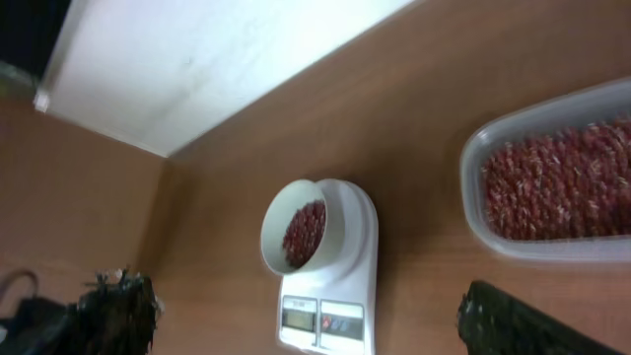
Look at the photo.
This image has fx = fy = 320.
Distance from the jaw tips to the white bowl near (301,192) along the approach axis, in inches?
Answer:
12.3 inches
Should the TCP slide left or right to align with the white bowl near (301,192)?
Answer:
left
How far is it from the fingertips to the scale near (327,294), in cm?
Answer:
32.7 centimetres
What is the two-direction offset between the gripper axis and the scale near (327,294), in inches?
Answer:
right 0.7 inches, down 9.0 inches
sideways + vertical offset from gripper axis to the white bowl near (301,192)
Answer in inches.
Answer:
left 0.7 inches, down 5.0 inches
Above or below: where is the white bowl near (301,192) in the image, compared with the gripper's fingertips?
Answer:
above
